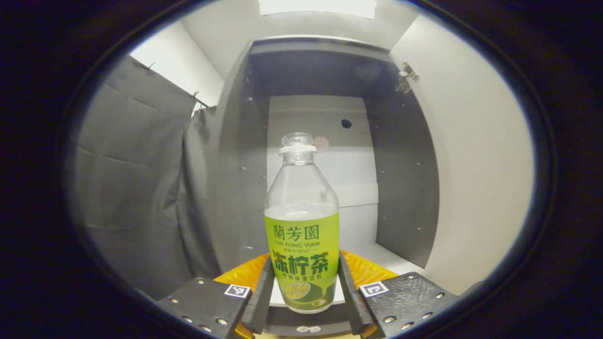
camera depth of the spot at pixel (x=353, y=62) = 29.6 cm
farthest of the spot at pixel (x=278, y=220) and the spot at pixel (x=242, y=216) = the spot at pixel (x=242, y=216)
the spot at pixel (x=357, y=145) depth (from camera) = 51.2 cm
depth of the spot at pixel (x=410, y=159) = 30.7 cm
farther from viewpoint the spot at pixel (x=175, y=215) vs the spot at pixel (x=427, y=165) = the spot at pixel (x=175, y=215)
the spot at pixel (x=353, y=62) to the spot at pixel (x=175, y=215) straight line = 115.9 cm
